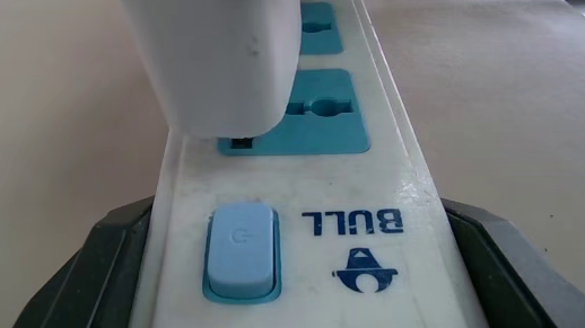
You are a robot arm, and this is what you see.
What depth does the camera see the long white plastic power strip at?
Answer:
about 3.0 inches
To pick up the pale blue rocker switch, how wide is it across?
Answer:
about 0.5 inches
